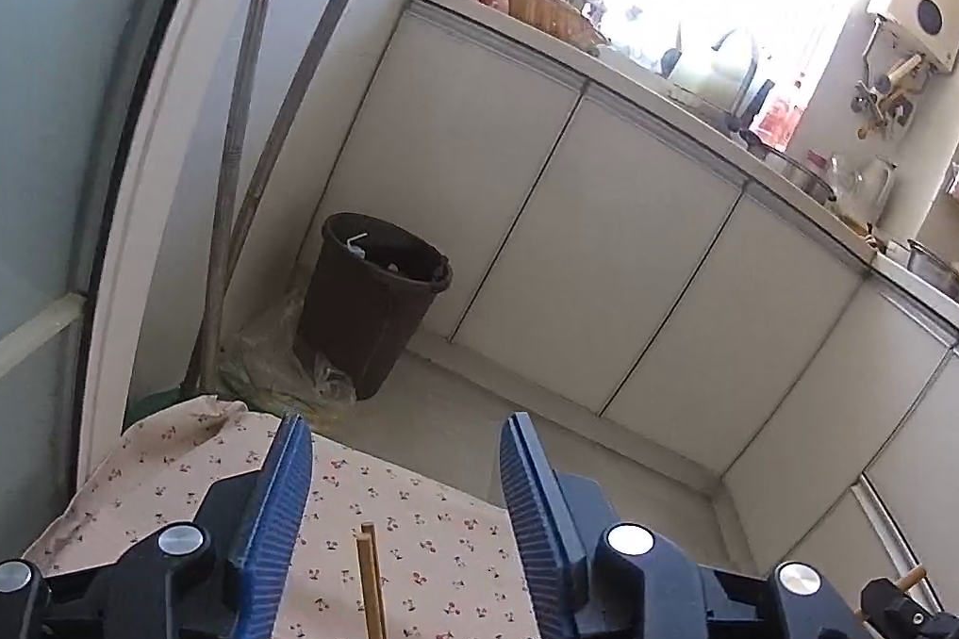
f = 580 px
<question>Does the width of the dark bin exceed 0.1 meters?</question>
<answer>yes</answer>
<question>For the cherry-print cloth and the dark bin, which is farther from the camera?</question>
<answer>the dark bin</answer>
